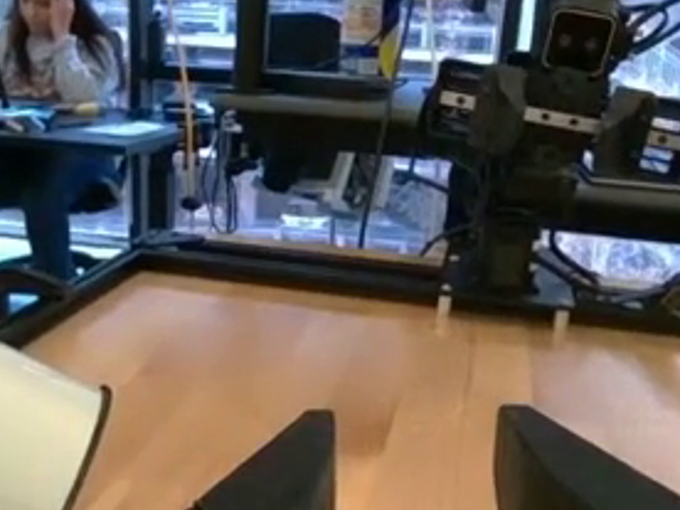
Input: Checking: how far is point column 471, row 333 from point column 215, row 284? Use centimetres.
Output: 25.3 cm
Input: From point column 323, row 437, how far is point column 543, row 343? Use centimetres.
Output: 63.3 cm
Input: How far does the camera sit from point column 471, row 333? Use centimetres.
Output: 70.4 cm
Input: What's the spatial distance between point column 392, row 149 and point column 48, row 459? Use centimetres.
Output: 87.9 cm
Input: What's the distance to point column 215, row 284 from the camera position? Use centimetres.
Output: 78.0 cm
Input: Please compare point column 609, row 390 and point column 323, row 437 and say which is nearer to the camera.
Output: point column 323, row 437
